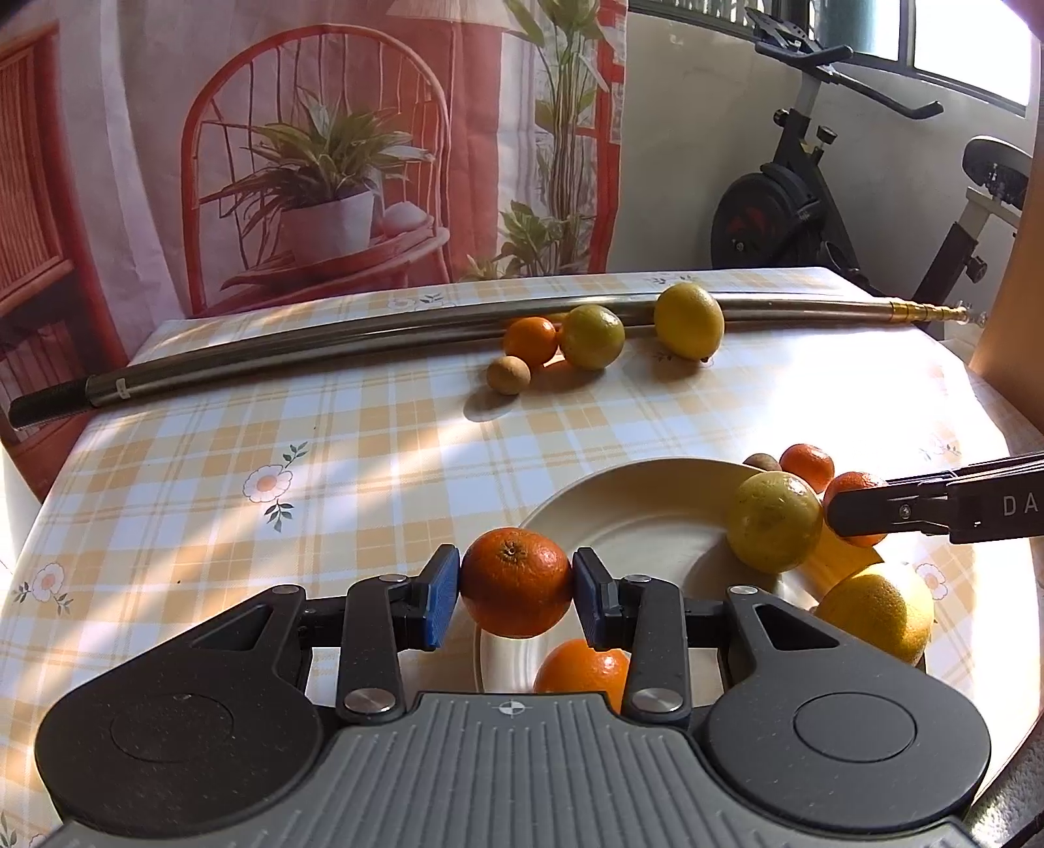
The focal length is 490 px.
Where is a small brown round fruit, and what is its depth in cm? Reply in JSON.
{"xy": [506, 375], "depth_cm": 30.8}
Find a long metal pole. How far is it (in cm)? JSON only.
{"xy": [382, 334], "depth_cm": 35.0}
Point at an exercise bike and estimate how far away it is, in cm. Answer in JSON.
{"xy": [777, 216], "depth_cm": 106.7}
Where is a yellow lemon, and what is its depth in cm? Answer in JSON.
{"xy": [686, 316], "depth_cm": 33.7}
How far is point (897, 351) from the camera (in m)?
0.401
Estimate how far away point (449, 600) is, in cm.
12.3
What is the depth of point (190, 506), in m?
0.239
